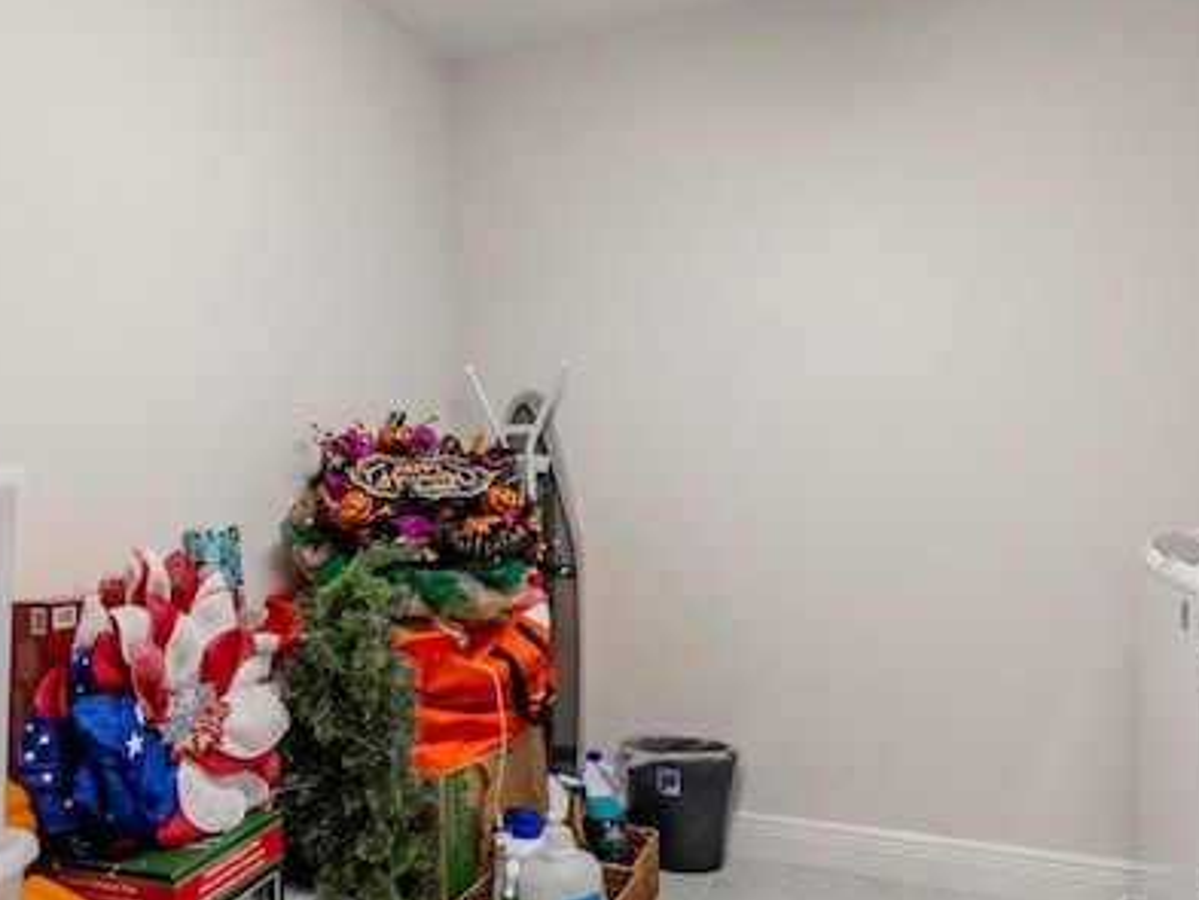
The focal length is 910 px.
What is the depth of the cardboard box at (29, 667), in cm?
141.2
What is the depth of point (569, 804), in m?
2.230
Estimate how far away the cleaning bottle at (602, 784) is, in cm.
240.8
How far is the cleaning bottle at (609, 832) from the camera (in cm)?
220.7
